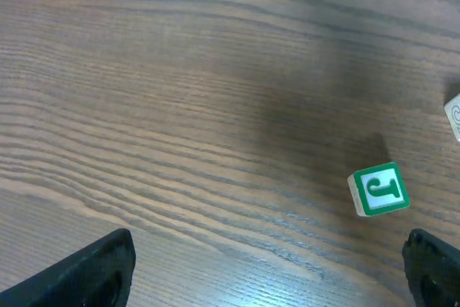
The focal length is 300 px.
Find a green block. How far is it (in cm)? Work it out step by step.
Pixel: (376, 182)
Edges: (372, 168), (384, 212)
Size in the image = √((384 - 372)² + (212 - 168)²) = 46 px
Real size ≈ 2.9 cm
Distance from the camera = focal length × real size / size in the image = 300 × 2.9 / 46 = 18.9 cm
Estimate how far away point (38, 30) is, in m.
0.300
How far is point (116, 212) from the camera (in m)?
0.247
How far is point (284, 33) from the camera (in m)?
0.263
